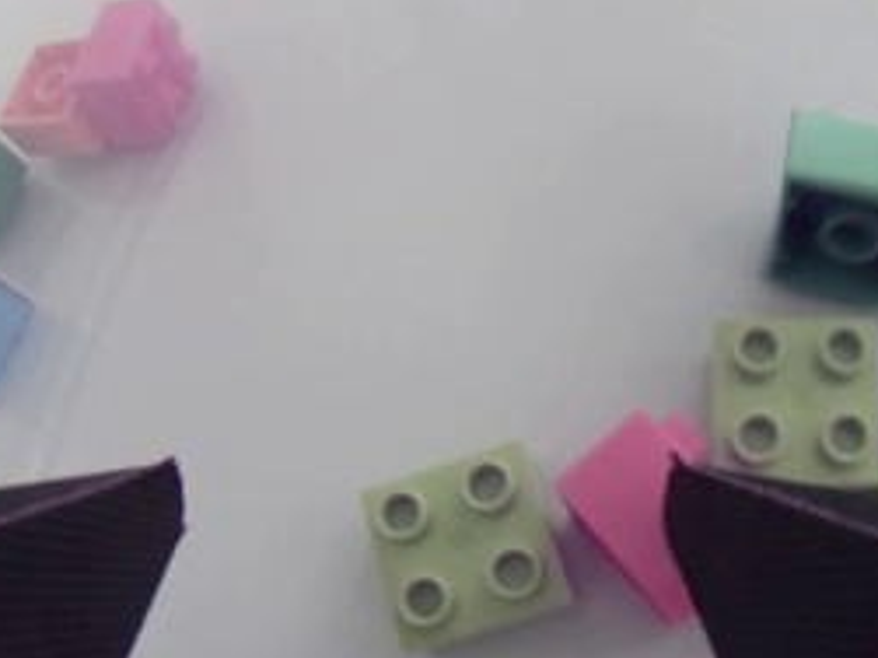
Question: Any idea how wide the lime brick near (470, 540) is?
[1] 2.7 inches
[2] 1.2 inches
[3] 0.3 inches
[4] 0.6 inches
Answer: [2]

Question: Which is nearer to us in this shot, the lime brick near (470, 540) or the red brick near (631, 512)?
[1] the lime brick
[2] the red brick
Answer: [2]

Question: What is the Euclidean distance between the lime brick near (470, 540) and the green brick near (862, 201)?
[1] 3.6 inches
[2] 1.8 inches
Answer: [1]

Question: the depth at the green brick near (862, 201)?
[1] 4.9 inches
[2] 8.2 inches
Answer: [1]

